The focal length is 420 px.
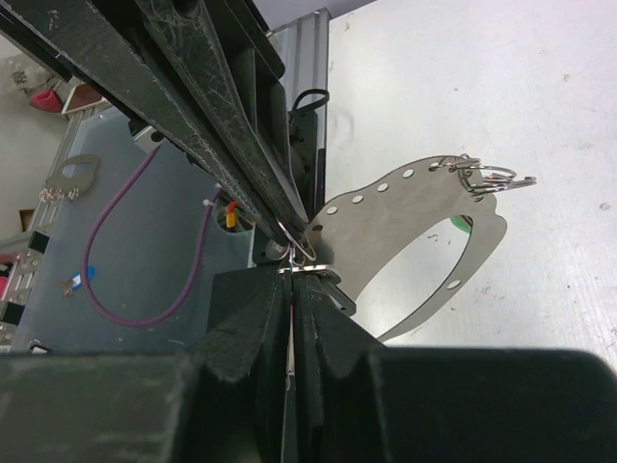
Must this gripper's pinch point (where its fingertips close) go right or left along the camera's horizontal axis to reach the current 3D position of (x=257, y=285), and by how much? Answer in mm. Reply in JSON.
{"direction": "left", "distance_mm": 47}

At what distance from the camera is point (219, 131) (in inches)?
5.28

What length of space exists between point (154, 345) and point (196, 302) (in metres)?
0.069

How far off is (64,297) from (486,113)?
599 millimetres

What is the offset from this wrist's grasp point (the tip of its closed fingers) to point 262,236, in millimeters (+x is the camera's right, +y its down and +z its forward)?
(-45, -12, 313)

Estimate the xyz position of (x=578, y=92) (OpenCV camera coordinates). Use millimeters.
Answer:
(241, -124, 373)

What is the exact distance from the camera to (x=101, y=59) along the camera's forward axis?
0.421 ft

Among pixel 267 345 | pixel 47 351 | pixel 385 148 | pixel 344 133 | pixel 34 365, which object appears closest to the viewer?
pixel 34 365

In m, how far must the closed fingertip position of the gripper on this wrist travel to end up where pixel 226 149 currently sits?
0.051

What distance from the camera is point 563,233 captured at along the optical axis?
1.076ft

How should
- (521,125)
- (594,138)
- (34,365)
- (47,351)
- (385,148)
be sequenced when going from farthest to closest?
1. (47,351)
2. (385,148)
3. (521,125)
4. (594,138)
5. (34,365)

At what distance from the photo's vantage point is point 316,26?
59.1 cm

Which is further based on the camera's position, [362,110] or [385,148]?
[362,110]

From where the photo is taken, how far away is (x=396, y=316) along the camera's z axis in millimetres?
360

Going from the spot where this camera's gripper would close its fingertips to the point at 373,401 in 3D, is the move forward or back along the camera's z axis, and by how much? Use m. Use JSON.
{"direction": "back", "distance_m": 0.111}

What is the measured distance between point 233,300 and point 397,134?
0.248 metres

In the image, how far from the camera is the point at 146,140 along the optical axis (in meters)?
0.191

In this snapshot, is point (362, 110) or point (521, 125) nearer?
point (521, 125)

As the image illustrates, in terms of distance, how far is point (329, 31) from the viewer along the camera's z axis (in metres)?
0.583

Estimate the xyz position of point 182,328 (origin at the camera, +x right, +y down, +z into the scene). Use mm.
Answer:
(-141, 108, 464)

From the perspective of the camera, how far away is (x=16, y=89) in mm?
2213

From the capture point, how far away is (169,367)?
0.036 metres

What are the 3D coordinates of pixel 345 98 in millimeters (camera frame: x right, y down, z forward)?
(45, -161, 508)

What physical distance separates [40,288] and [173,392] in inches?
28.75

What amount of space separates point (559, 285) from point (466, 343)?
0.081m

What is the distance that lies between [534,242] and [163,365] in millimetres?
356
